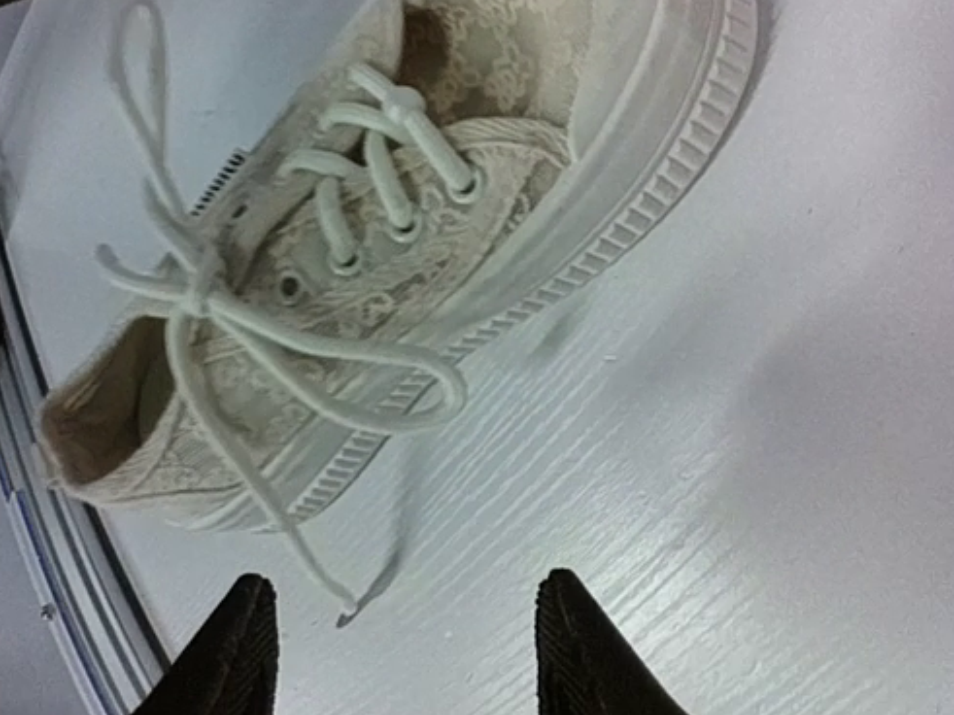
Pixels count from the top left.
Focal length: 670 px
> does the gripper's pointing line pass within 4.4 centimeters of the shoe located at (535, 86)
No
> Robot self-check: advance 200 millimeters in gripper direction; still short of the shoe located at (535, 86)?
No
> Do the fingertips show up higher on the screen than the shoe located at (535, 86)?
No
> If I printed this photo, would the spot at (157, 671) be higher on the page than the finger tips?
No
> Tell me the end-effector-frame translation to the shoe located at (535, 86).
2.6 centimeters to the right, 5.9 centimeters up, 8.3 centimeters forward
